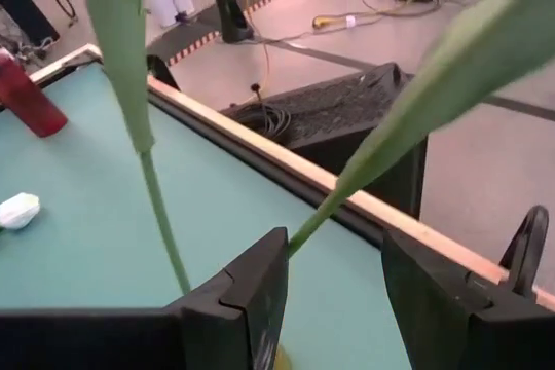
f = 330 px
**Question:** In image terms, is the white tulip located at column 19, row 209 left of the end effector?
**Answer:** Yep

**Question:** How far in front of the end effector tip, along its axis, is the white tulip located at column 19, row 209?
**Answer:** Approx. 25.4 cm

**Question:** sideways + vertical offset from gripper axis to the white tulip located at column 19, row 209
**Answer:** Left by 34.4 cm and down by 10.3 cm

